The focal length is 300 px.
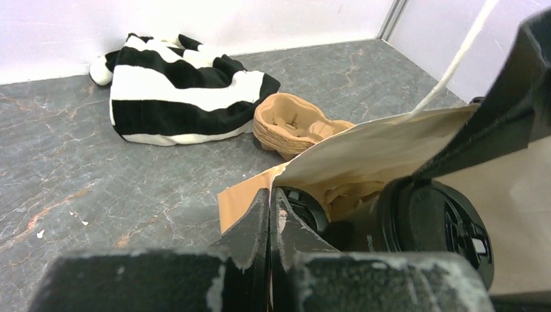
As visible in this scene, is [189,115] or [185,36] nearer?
[189,115]

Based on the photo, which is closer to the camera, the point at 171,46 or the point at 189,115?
the point at 189,115

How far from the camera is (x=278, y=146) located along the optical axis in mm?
465

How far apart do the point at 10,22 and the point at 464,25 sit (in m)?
0.966

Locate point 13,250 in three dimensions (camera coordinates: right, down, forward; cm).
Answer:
(-30.5, 11.0, 34.0)

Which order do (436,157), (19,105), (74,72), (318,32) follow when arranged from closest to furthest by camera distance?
(436,157) → (19,105) → (74,72) → (318,32)

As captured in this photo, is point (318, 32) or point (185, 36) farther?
point (318, 32)

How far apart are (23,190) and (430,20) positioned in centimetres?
98.4

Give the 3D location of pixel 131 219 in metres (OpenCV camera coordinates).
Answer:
(-0.192, 0.085, 0.390)

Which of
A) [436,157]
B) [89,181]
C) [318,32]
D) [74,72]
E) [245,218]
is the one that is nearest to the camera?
[245,218]

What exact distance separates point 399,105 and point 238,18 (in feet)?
1.388

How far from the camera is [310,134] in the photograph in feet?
1.531

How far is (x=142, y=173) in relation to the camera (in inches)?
17.33

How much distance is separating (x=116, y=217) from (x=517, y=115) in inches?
16.59

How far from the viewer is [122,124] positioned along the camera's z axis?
1.433ft

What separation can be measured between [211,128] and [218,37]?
30.8cm

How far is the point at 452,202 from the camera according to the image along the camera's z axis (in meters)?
0.204

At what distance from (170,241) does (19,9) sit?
0.450 metres

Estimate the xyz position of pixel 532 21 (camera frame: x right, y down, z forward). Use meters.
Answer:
(0.089, -0.046, 0.102)

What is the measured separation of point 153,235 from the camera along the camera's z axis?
0.382 meters

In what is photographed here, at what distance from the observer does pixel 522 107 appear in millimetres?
121

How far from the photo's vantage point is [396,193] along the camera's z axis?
0.193m

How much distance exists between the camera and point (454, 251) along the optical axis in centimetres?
18.6
